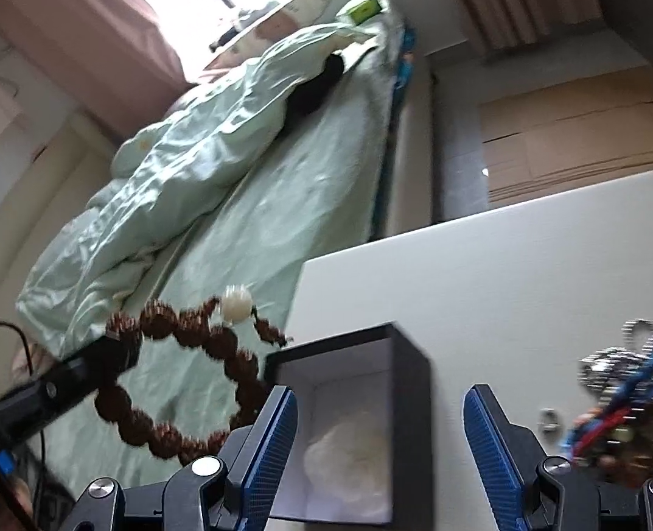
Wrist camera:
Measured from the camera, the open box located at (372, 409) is 239 millimeters away.
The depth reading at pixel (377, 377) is 246 millimeters.
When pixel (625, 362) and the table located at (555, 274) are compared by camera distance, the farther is the table located at (555, 274).
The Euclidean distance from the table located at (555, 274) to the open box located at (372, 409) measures 154 millimeters.
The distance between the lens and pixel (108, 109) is 1879 millimeters.
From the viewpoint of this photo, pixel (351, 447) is 224 millimeters away.
